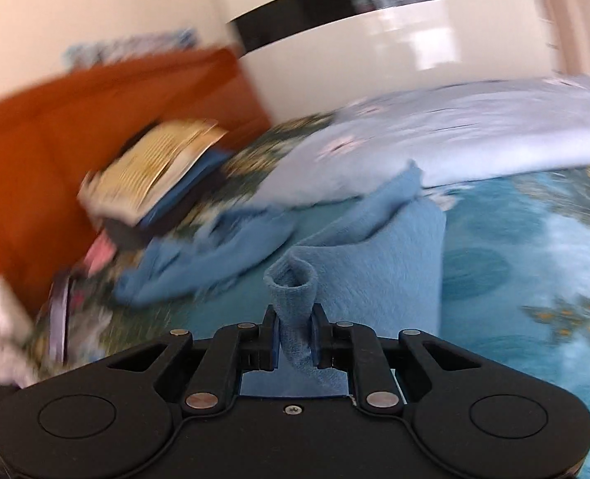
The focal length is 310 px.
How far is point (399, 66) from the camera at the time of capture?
159.3 centimetres

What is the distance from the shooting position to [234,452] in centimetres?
4.3

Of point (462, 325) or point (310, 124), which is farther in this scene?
point (310, 124)

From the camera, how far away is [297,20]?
161.9 cm

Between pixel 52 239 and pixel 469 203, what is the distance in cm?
95.4

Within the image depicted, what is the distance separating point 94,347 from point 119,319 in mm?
74

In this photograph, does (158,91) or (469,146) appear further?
(158,91)

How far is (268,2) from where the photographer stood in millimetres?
1591

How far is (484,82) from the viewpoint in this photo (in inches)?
42.25

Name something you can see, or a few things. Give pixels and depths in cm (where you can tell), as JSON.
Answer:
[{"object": "teal patterned bed", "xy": [538, 257], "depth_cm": 27.4}, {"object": "light blue fleecy cloth", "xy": [398, 265]}]

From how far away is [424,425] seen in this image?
1.85 inches

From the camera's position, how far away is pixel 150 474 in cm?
3.5

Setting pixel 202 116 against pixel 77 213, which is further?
pixel 202 116

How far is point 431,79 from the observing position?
157.2 cm

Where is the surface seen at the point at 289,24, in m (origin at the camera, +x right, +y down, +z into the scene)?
(-0.036, -1.393, 1.647)

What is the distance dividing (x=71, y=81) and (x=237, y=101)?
93.2cm

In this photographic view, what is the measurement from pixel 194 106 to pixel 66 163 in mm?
678

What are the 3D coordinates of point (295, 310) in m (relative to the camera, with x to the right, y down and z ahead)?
(0.000, 0.028, 0.120)
